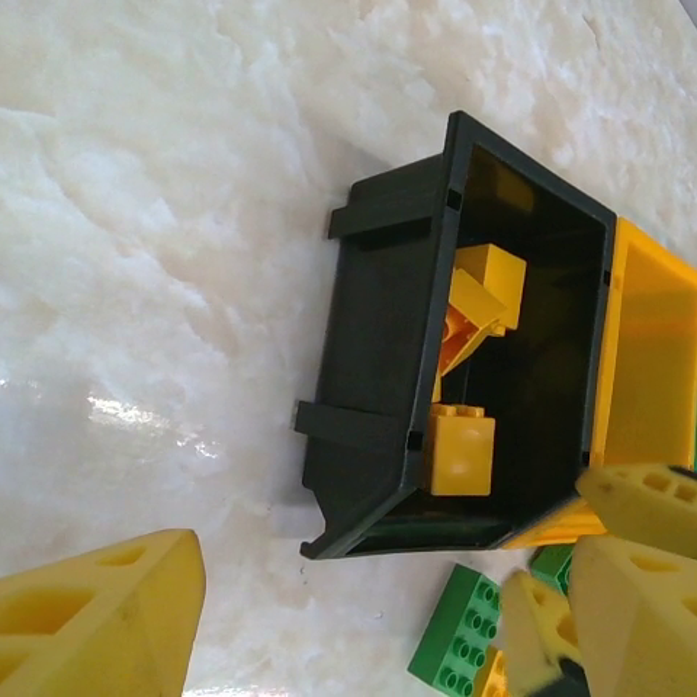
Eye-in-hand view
How much does the wrist need to advance for the fingertips to be even with the green brick @ (462,632)? Answer in m. 0.143 m
How much does the wrist need to advance for the fingertips to be even with the black bin @ (378,334)? Answer in m. 0.144 m
can u tell if the green brick @ (462,632) is left or right of gripper Right
Sideways distance, fingertips to the black bin @ (378,334)? Answer in m. 0.004 m left
As the gripper's camera sees it, which way, up or down, to aim at the green brick @ (462,632)? Down
